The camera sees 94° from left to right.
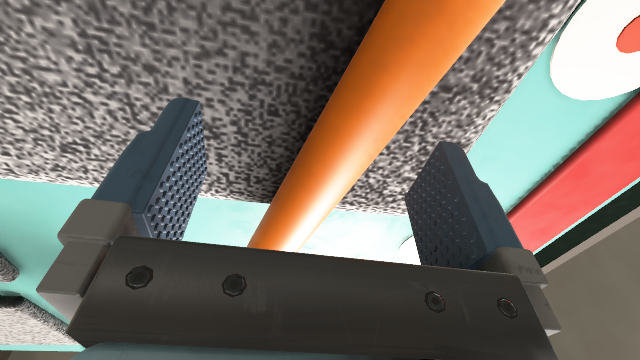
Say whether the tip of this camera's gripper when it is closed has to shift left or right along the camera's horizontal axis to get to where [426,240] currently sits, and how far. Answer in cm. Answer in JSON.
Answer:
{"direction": "right", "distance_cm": 4.5}

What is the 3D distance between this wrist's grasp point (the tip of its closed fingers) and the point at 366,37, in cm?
5.6

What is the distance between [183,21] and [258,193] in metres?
0.13

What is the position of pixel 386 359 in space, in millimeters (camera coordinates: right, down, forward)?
(13, 35, 58)

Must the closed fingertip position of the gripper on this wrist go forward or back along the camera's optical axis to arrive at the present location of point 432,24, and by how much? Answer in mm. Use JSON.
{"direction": "back", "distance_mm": 20}

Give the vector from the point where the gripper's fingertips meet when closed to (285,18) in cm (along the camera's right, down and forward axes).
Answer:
(-1.5, -6.7, 1.3)

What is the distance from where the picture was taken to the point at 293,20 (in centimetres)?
14.4

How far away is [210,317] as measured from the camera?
55 millimetres

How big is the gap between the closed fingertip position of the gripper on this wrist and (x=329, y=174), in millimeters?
38

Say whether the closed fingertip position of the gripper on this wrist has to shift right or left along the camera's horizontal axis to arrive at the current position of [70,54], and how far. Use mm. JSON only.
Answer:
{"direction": "left", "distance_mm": 126}

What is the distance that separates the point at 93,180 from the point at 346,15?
0.699 feet

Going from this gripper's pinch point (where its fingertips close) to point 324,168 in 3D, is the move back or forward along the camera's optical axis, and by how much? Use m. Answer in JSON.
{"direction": "forward", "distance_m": 0.035}

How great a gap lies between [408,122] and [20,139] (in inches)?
9.78

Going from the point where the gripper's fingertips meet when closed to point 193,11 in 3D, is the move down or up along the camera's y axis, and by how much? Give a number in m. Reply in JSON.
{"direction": "up", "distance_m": 0.068}

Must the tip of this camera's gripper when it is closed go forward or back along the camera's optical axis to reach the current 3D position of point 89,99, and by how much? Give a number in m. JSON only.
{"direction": "forward", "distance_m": 0.042}

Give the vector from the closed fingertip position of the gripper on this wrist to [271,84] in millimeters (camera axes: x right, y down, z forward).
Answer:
(-26, -43, 38)

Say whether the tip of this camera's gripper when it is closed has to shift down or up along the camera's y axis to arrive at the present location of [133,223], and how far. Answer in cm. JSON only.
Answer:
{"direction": "down", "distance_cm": 2.1}

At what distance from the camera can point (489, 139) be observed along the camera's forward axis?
28.2 cm

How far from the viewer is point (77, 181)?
22.6 centimetres

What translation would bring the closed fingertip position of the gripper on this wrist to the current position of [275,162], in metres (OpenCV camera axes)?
(-0.031, -0.002, 0.083)
